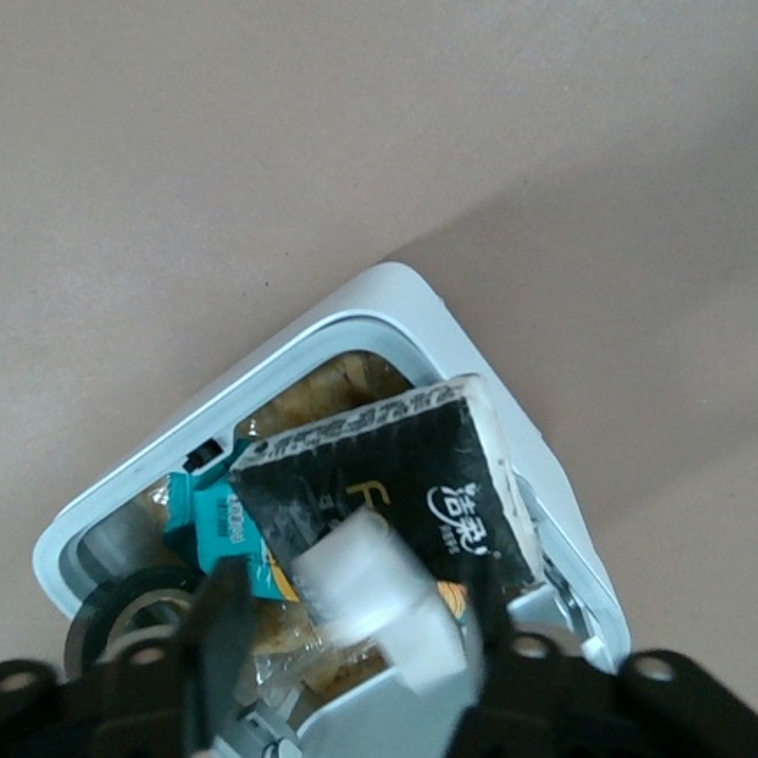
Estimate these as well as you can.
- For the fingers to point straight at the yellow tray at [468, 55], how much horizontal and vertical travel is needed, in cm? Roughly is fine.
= Not in this picture
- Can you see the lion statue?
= No
- I'm teleoperating. How do I nudge the gripper in its own frame to get to the black wrapper at [381, 485], in cm? Roughly is fine.
= right by 1, up by 2 and forward by 2
